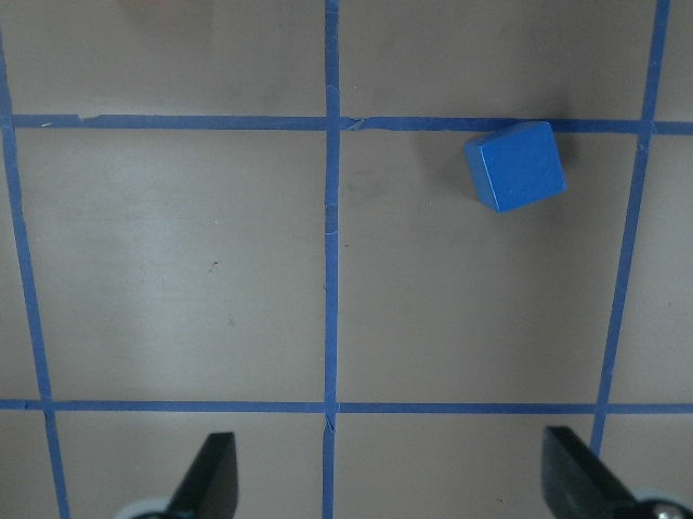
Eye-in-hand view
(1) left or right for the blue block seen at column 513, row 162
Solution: The blue block seen at column 513, row 162 is positioned to the gripper's right.
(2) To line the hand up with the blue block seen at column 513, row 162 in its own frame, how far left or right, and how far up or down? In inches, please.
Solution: Aligning the claw with the blue block seen at column 513, row 162 in the tool frame takes 3.9 inches right and 4.0 inches up.
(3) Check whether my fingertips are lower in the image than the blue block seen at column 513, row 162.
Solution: Yes.
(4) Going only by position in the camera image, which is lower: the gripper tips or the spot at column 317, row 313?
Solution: In the camera image, the gripper tips appear lower than the spot at column 317, row 313.
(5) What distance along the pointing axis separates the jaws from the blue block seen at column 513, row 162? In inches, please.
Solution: The forward offset of the blue block seen at column 513, row 162 from the gripper's fingertips along the gripper's pointing direction is 7.5 inches.
